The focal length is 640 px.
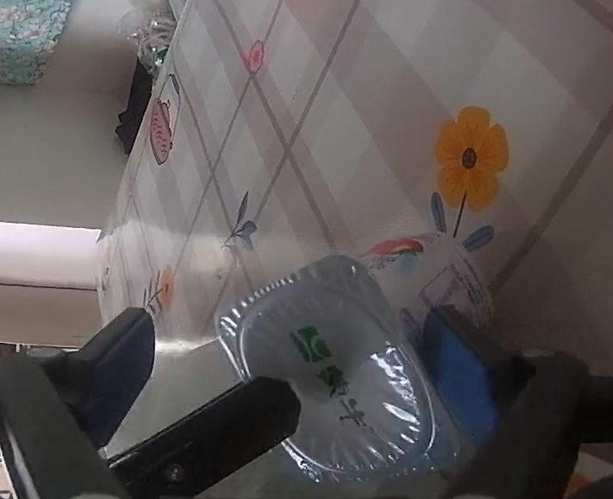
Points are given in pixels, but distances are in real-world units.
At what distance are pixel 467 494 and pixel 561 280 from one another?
107 millimetres

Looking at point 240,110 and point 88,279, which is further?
point 88,279

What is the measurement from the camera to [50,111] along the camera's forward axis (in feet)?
6.35

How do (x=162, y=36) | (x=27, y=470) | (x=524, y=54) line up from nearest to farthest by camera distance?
(x=27, y=470) < (x=524, y=54) < (x=162, y=36)

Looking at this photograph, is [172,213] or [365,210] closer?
[365,210]

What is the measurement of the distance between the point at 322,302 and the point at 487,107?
88mm

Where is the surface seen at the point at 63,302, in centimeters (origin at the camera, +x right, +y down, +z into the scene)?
(-74.0, 17.5, 188.4)

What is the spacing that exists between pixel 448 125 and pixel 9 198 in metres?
1.71

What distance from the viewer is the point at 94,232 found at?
68.77 inches

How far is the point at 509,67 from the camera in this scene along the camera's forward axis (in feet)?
0.57

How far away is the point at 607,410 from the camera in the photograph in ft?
0.27

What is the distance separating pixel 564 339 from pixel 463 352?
6.5cm

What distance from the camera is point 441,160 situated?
203 mm

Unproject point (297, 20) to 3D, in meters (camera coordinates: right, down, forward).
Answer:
(-0.004, -0.110, 0.298)

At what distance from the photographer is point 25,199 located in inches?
66.54

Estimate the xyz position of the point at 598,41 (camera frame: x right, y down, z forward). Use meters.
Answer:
(0.075, -0.050, 0.146)

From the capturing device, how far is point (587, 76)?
15.0 cm

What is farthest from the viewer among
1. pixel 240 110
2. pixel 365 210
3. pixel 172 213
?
pixel 172 213

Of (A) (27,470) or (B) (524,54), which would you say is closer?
(A) (27,470)

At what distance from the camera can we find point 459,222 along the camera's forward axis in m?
0.20

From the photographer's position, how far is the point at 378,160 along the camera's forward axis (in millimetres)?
235

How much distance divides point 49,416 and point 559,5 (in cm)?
15.5

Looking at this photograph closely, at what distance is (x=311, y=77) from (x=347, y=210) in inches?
2.78
